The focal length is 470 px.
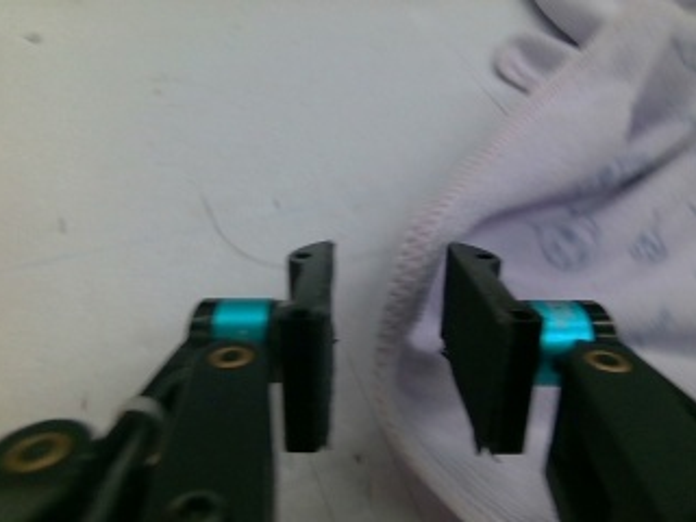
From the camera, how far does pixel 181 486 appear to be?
4.9cm

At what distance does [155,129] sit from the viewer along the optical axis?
17.2 centimetres

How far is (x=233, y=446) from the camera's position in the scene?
0.054m

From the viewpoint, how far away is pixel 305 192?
168mm

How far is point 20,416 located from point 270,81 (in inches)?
6.02

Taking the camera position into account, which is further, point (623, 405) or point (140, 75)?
point (140, 75)

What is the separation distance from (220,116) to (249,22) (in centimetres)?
7.2

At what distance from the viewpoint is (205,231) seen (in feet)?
0.491

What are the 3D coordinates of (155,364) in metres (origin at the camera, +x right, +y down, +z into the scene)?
(-0.050, 0.027, 0.122)

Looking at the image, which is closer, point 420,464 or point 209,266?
point 420,464

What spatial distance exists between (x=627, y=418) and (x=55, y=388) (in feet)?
0.395

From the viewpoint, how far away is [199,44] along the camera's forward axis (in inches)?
8.18

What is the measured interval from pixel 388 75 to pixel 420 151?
52 millimetres

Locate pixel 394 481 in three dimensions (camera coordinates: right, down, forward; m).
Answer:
(0.011, 0.051, 0.108)

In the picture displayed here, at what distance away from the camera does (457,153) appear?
19.8 centimetres

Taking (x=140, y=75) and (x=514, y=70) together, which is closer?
(x=140, y=75)

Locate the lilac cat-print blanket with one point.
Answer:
[644,218]

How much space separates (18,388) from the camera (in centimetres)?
11.2
